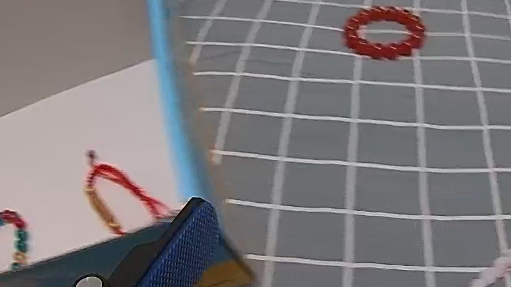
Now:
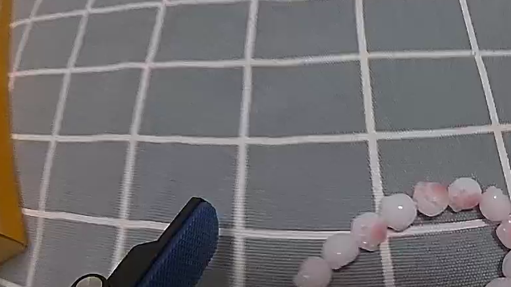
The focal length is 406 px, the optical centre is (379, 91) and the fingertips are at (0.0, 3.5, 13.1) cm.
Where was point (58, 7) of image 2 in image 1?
[257, 106]
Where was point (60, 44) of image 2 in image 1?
[267, 138]
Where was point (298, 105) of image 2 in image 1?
[456, 197]
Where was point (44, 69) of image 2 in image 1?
[255, 154]
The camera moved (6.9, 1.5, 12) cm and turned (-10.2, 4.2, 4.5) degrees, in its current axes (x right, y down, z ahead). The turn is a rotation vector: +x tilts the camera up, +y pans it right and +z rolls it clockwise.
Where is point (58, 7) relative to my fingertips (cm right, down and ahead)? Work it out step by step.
In image 1: (257, 106)
Lens distortion: too large to triangulate
Depth ≈ 17.9 cm
Right of the camera ≈ -18.8 cm
Down from the camera ≈ -5.0 cm
From the fingertips = (right, down, depth) - fingertips = (-18.8, -5.0, 17.9) - (0.0, 3.5, 13.1) = (-18.8, -8.5, 4.8) cm
Would closing now pinch that exact spot? no
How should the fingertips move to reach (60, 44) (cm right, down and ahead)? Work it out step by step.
In image 1: (267, 138)
Lens distortion: too large to triangulate
Depth ≈ 16.7 cm
Right of the camera ≈ -17.2 cm
Down from the camera ≈ -2.6 cm
From the fingertips = (right, down, depth) - fingertips = (-17.2, -2.6, 16.7) - (0.0, 3.5, 13.1) = (-17.2, -6.1, 3.6) cm
Would closing now pinch that exact spot? no
